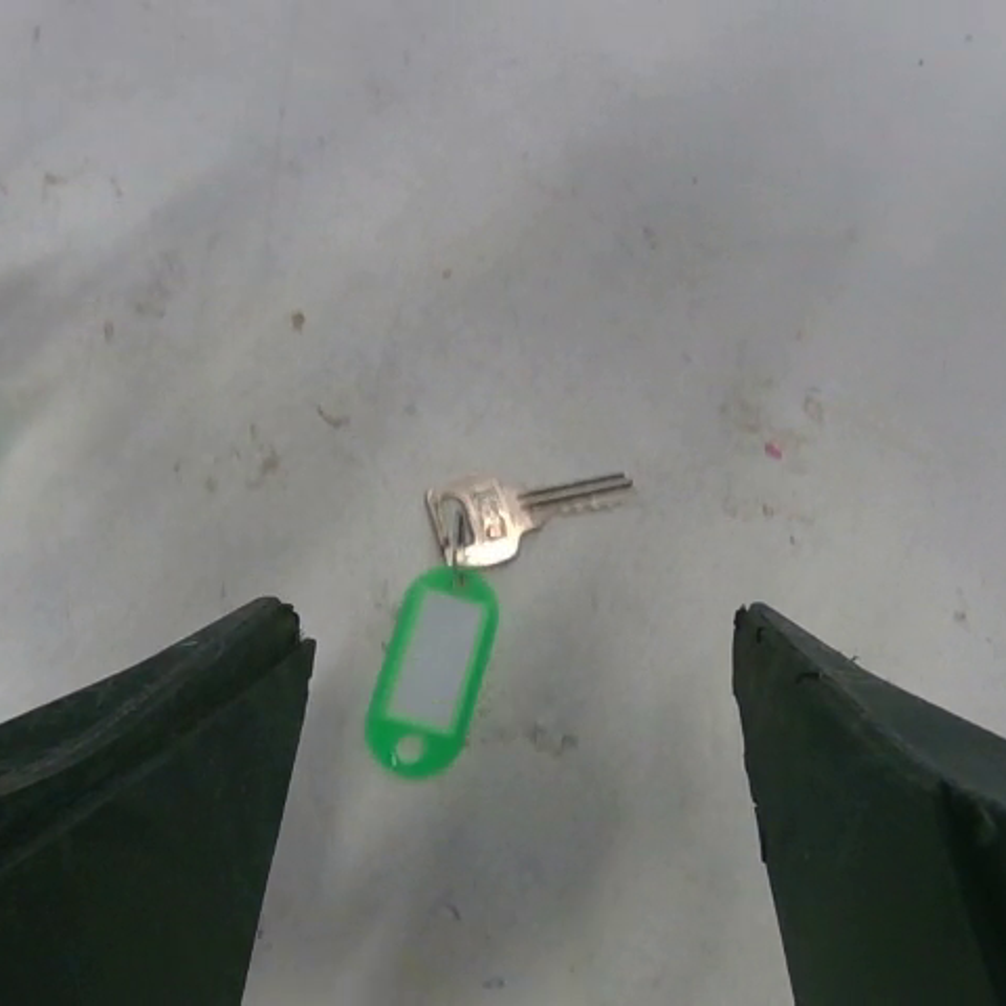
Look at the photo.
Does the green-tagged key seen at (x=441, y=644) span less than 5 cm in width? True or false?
True
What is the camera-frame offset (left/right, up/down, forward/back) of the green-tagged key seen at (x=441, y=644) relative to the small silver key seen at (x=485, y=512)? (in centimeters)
left 0.9 / down 3.0 / back 1.5
